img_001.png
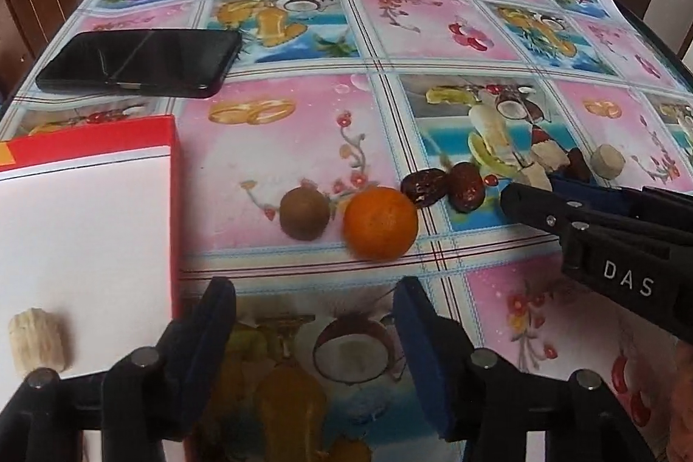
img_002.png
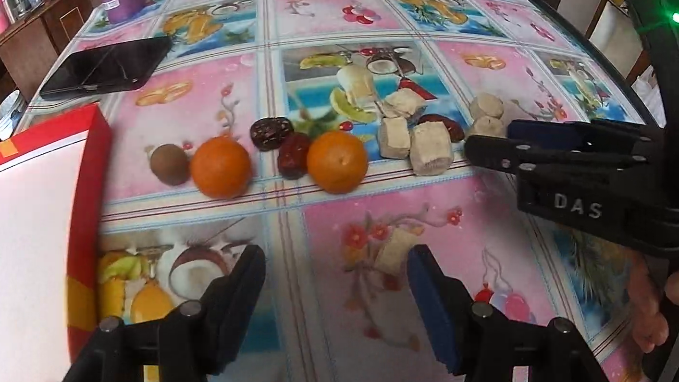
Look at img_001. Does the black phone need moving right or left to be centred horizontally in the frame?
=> Right.
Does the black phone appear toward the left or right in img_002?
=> Left.
